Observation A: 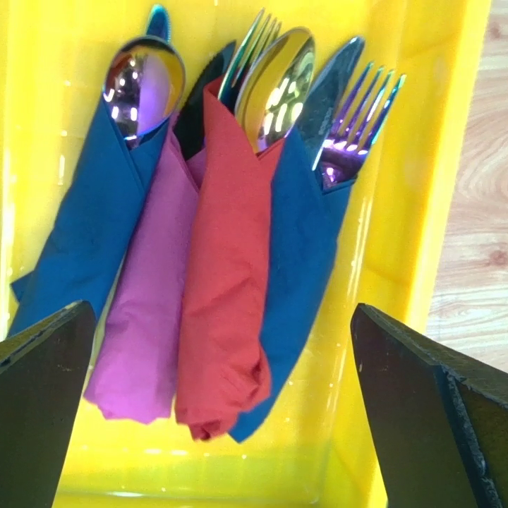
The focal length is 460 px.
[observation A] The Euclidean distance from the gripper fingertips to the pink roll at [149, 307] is 0.116 m.
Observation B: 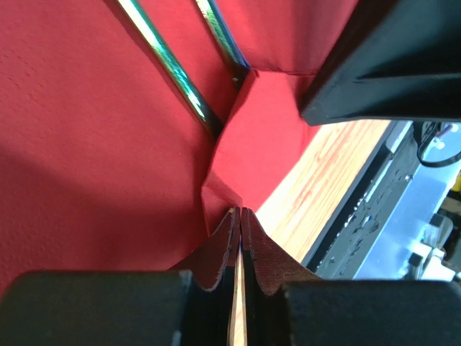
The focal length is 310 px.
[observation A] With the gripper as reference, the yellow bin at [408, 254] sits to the right.
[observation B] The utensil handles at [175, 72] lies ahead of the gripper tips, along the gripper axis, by 0.006 m.
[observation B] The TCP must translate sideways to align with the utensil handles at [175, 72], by 0.020 m to the left.
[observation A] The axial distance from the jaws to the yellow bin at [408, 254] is 0.074 m.
